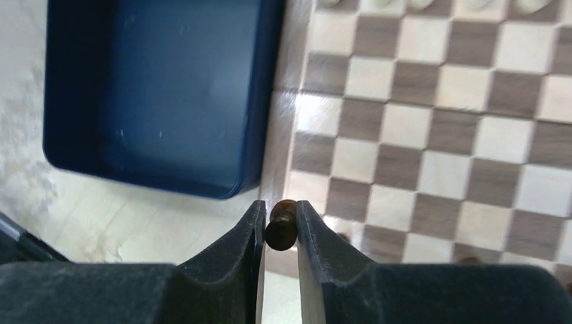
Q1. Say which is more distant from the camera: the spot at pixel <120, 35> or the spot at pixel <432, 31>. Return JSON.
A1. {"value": "spot at pixel <120, 35>"}

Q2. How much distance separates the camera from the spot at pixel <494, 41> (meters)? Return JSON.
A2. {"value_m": 0.211}

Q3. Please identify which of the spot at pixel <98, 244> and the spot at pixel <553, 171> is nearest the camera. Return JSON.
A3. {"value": "spot at pixel <553, 171>"}

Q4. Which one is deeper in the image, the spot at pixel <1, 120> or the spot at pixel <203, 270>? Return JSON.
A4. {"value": "spot at pixel <1, 120>"}

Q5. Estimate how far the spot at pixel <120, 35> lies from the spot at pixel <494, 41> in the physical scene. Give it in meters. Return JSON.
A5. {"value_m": 0.312}

